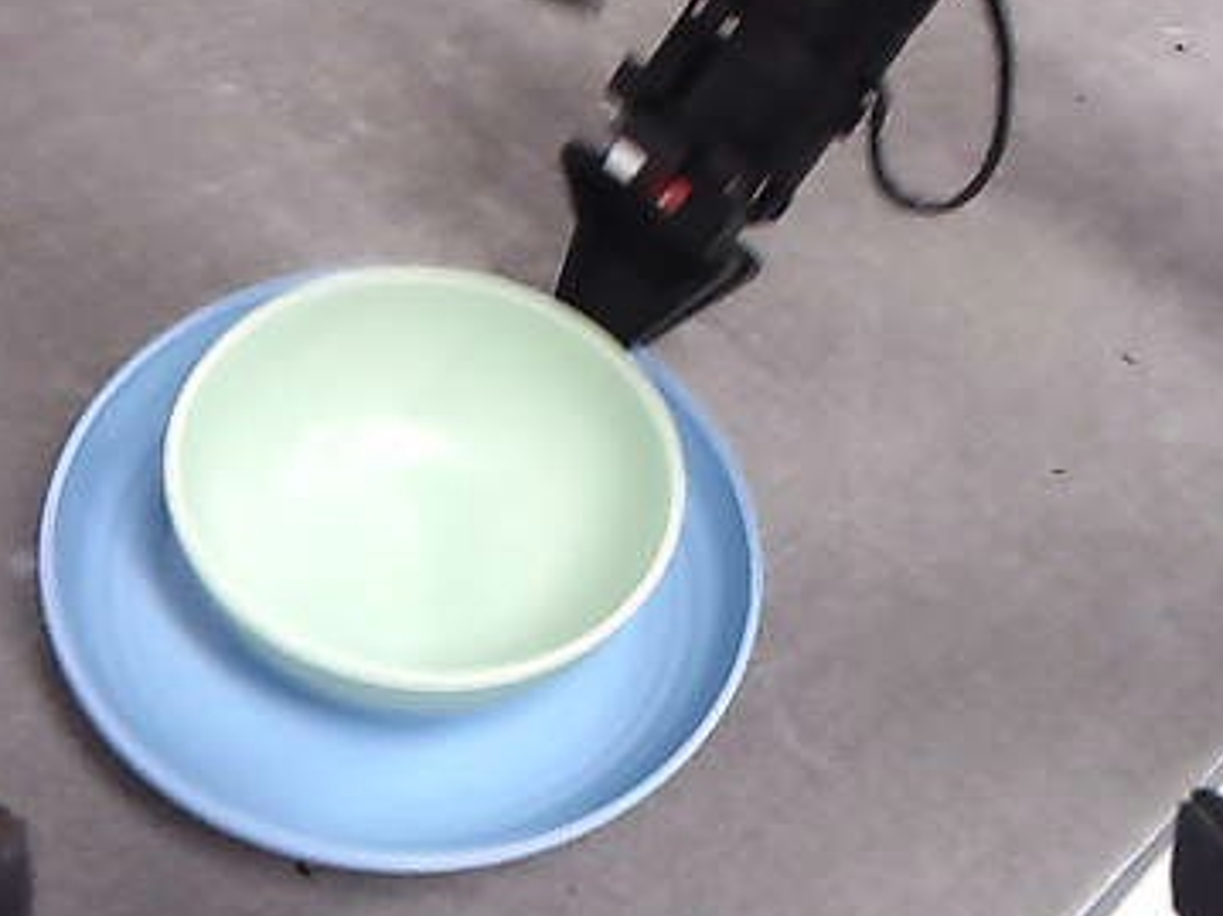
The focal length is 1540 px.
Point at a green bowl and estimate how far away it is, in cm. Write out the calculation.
Position in the image: (427, 485)
Endpoints: (208, 587), (641, 371)
Size in the image = √((641 - 208)² + (587 - 371)²) = 484 px
Real size ≈ 14.4 cm
Distance from the camera = focal length × real size / size in the image = 1540 × 14.4 / 484 = 45.8 cm
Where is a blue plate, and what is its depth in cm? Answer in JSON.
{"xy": [315, 778], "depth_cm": 42.7}
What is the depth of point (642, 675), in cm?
46.5
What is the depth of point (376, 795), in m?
0.428
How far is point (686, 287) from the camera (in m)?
0.504
